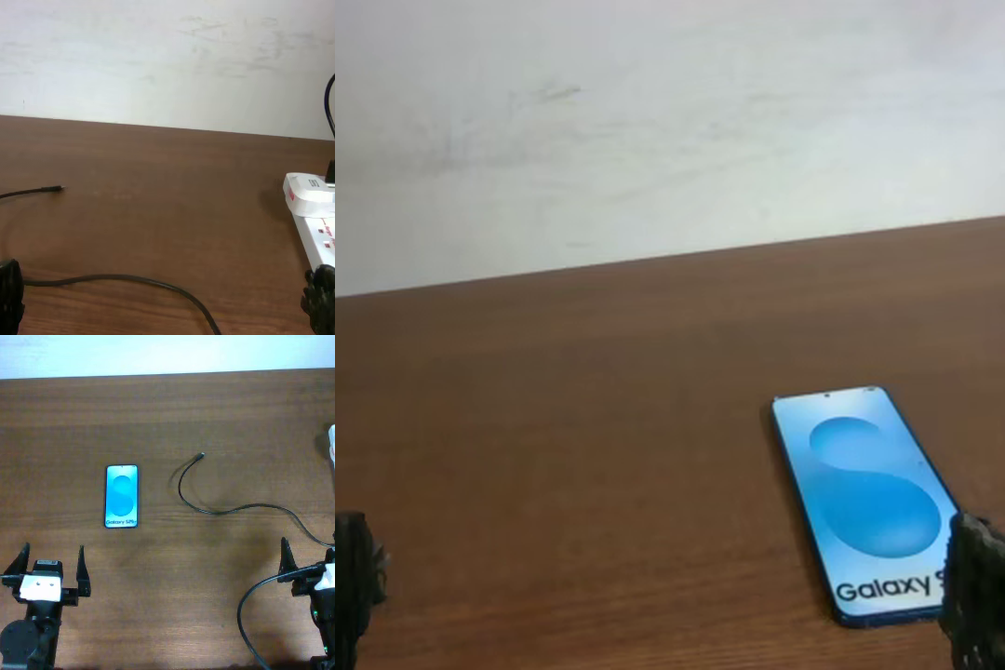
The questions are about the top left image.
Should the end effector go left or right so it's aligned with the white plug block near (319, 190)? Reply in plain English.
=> With respect to the fingers, the white plug block near (319, 190) is located on the right.
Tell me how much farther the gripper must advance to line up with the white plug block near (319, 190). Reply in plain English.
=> The fingertips would draw even with the white plug block near (319, 190) after a forward move of 23.0 cm.
